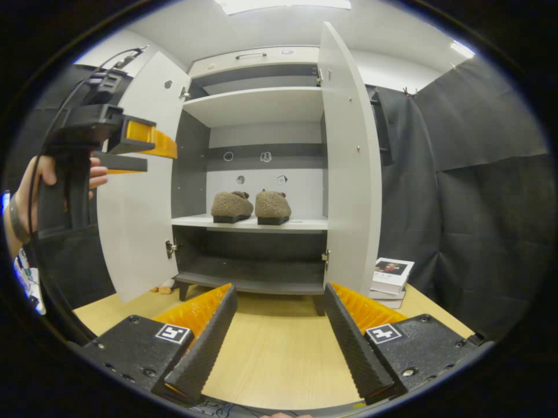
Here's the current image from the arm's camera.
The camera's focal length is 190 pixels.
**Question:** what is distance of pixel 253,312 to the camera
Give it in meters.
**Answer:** 0.486 m

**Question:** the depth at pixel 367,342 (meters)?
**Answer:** 0.060 m

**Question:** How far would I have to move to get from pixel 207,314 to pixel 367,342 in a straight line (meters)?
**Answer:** 0.094 m

